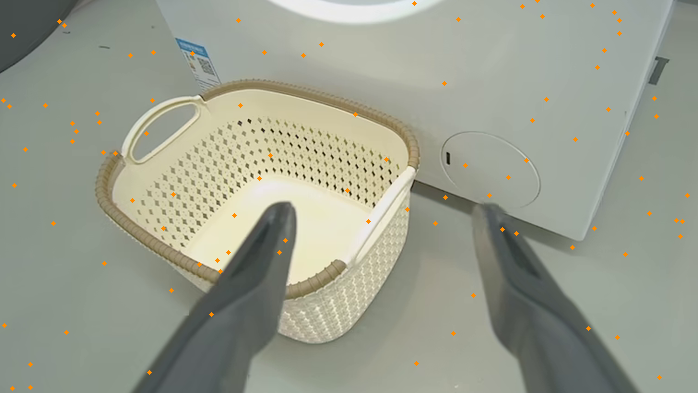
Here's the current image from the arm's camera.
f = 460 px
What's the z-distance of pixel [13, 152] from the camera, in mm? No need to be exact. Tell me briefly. Estimated at 768 millimetres.
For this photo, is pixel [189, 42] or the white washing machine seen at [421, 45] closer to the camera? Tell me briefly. The white washing machine seen at [421, 45] is in front.
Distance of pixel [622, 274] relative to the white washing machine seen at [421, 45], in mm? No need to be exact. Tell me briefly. That's roughly 317 millimetres.
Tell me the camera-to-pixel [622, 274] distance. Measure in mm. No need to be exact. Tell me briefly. Looks like 470 millimetres.
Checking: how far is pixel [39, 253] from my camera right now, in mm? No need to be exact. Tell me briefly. 601 millimetres.
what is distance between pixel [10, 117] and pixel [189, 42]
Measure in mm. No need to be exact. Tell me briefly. Estimated: 457 millimetres.
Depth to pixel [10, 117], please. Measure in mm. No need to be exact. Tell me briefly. Depth: 844 millimetres.
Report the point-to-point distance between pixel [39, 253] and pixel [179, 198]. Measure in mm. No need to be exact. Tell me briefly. Roughly 232 millimetres.
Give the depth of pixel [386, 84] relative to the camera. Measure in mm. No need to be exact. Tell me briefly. Approximately 475 millimetres.
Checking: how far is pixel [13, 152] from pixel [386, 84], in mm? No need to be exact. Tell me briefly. Just about 662 millimetres.
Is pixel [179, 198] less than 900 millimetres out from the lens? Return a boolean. true
